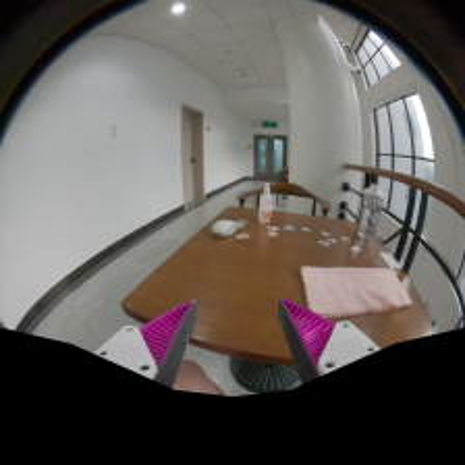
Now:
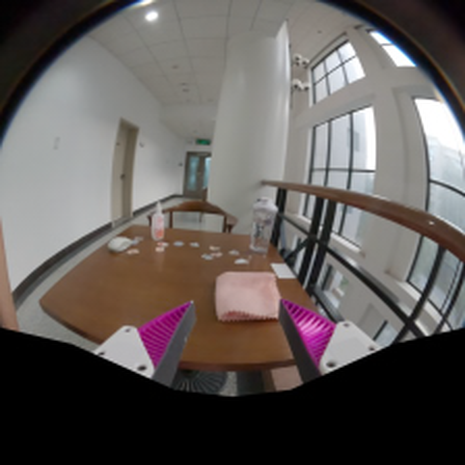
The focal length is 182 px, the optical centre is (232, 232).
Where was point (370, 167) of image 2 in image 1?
[428, 155]
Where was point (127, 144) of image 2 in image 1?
[193, 129]
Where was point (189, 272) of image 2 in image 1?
[316, 260]
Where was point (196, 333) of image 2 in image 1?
hidden
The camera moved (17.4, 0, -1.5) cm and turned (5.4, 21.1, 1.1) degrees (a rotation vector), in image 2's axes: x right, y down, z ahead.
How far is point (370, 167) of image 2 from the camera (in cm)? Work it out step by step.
Match in image 1: (428, 155)
Lens distortion: too large to triangulate
Depth by eye ≈ 308.4 cm
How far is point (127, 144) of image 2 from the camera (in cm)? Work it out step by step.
Match in image 1: (193, 129)
Lens distortion: too large to triangulate
Depth by eye ≈ 318.9 cm
